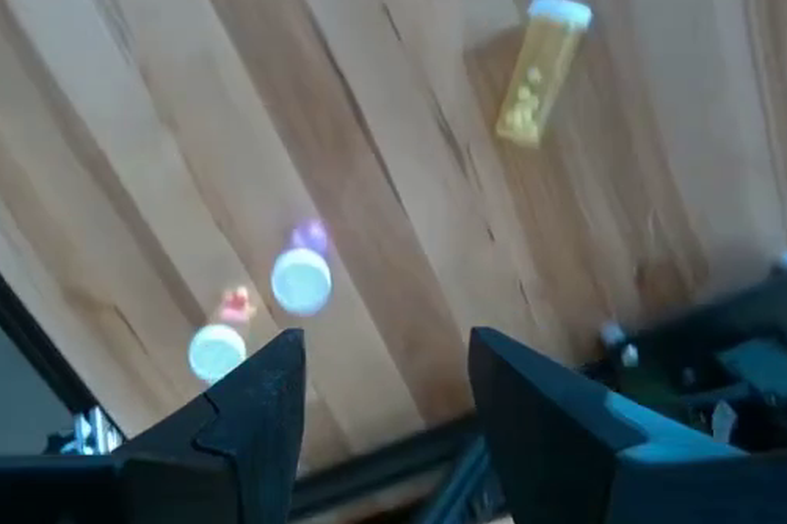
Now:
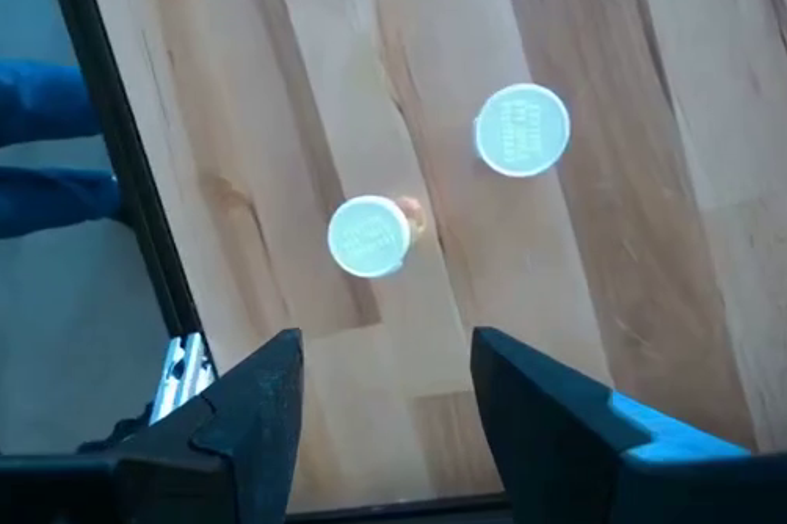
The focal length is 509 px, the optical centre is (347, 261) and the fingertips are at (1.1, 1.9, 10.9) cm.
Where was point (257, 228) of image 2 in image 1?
[126, 324]
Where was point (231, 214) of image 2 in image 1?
[101, 318]
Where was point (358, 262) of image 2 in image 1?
[213, 372]
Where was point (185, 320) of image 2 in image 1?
[83, 400]
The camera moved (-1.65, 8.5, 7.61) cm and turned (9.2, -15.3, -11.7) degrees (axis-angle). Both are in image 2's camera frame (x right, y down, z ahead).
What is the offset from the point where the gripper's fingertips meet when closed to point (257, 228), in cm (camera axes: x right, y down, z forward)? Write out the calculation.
Match in image 1: (126, 324)
Lens distortion: small
With the camera's turn undone = (126, 324) rotated by (-9.2, 15.3, 11.7) degrees = (254, 370)
Parallax in y = 370 - 228 = 142 px
Pixels from centre = 370 - 261 = 109 px
Depth = (focal length · move down - pixels from centre · move ahead) / parallax = (509 · 8.5 - 109 · 7.61) / 142 = (4326.5 - 829.49) / 142 = 3497.01 / 142 = 24.6 cm
Right of the camera = (x - centre x) · depth / focal length = (257 - 347) · 24.6 / 509 = -4.3 cm
Down from the camera = (y - centre y) · depth / focal length = (228 - 261) · 24.6 / 509 = -1.6 cm
Offset = (right, down, depth) - fingertips = (-4.3, -1.6, 24.6) - (1.1, 1.9, 10.9) = (-5.4, -3.5, 13.7) cm
Between the fingers? no
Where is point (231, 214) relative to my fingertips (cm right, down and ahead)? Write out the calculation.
Match in image 1: (101, 318)
Lens distortion: small
With the camera's turn undone = (101, 318) rotated by (-9.2, 15.3, 11.7) degrees = (235, 359)
Parallax in y = 359 - 214 = 145 px
Pixels from centre = 359 - 261 = 98 px
Depth = (focal length · move down - pixels from centre · move ahead) / parallax = (509 · 8.5 - 98 · 7.61) / 145 = (4326.5 - 745.78) / 145 = 3580.72 / 145 = 24.7 cm
Right of the camera = (x - centre x) · depth / focal length = (231 - 347) · 24.7 / 509 = -5.6 cm
Down from the camera = (y - centre y) · depth / focal length = (214 - 261) · 24.7 / 509 = -2.3 cm
Offset = (right, down, depth) - fingertips = (-5.6, -2.3, 24.7) - (1.1, 1.9, 10.9) = (-6.7, -4.2, 13.8) cm
Between the fingers? no
